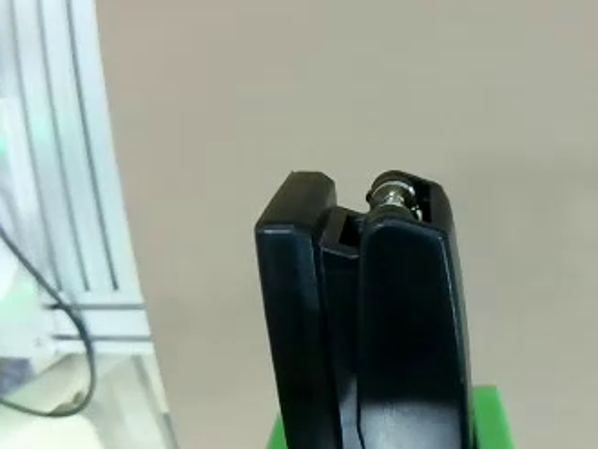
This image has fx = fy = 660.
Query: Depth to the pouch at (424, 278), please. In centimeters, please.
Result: I don't see the pouch anywhere in the frame.
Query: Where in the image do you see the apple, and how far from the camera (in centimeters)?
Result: The camera can't see the apple from here.
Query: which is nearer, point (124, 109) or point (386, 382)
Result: Point (386, 382).
